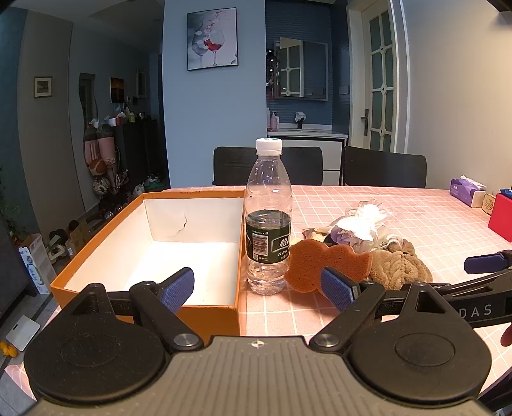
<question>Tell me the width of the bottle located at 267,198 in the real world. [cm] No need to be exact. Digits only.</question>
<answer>6</answer>
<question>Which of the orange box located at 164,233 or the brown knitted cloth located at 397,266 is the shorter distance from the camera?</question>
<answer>brown knitted cloth</answer>
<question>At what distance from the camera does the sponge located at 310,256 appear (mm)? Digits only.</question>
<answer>325</answer>
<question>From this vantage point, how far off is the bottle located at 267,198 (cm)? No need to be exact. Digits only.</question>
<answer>30</answer>
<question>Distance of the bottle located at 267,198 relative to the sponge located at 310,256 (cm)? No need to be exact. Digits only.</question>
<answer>10</answer>
